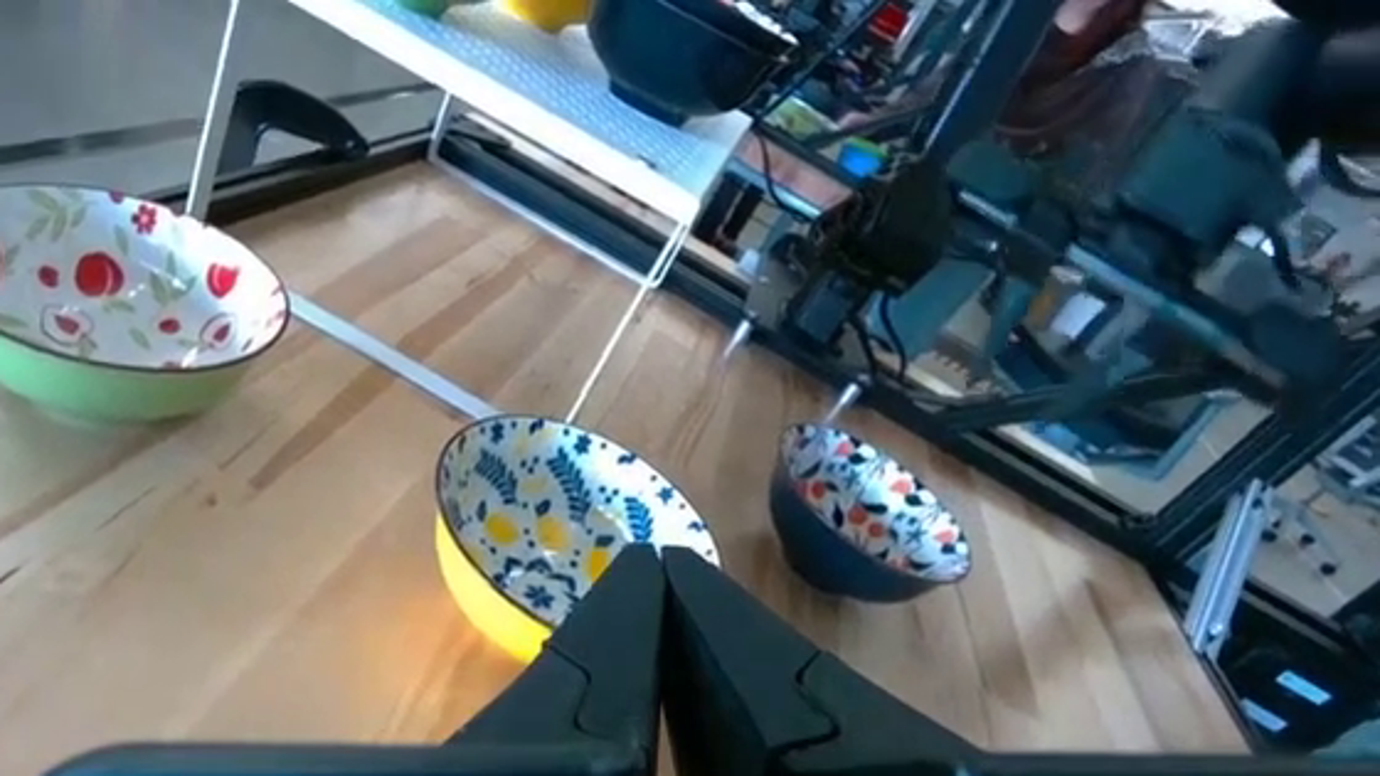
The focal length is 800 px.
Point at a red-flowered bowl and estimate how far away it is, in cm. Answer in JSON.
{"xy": [829, 484], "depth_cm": 47.2}
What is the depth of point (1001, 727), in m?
0.42
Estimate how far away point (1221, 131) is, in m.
0.38
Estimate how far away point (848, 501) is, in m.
0.47
